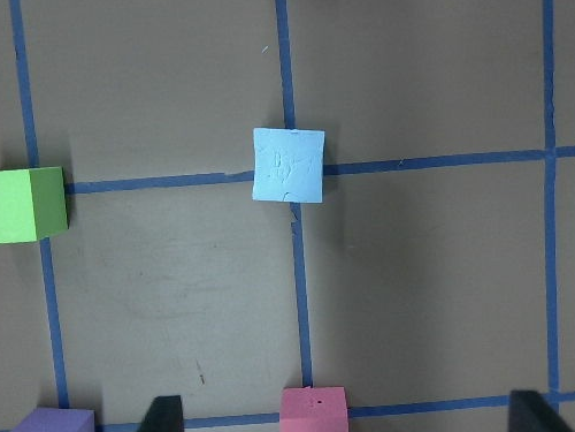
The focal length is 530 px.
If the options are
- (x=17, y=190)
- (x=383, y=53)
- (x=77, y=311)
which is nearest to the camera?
(x=17, y=190)

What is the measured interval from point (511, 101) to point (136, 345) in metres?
0.42

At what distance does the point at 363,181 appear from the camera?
495mm

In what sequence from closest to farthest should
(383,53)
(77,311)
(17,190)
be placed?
(17,190) < (383,53) < (77,311)

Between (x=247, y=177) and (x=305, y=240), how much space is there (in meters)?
0.08

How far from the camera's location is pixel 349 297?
50.8cm

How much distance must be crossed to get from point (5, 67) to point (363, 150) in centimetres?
33.6

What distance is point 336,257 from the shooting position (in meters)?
0.50

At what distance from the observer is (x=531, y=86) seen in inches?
18.95

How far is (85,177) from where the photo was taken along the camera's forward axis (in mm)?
501

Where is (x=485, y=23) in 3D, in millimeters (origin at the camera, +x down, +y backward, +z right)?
(-174, -476, 179)

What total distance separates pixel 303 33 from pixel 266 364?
12.29 inches

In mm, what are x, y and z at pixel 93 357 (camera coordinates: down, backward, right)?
(137, -521, -187)

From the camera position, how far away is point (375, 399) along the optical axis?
519mm

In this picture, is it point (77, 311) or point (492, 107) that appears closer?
point (492, 107)

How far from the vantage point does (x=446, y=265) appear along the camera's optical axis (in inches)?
19.76

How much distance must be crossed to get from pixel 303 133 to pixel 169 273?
0.624ft

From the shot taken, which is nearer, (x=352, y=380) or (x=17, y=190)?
(x=17, y=190)

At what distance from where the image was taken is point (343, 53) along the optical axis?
0.48 m

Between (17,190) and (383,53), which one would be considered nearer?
(17,190)

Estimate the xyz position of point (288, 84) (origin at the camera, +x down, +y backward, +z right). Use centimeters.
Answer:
(-12.0, -48.7, 0.1)

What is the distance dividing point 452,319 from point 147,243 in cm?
29.9

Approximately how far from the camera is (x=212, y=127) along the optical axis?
19.41 inches
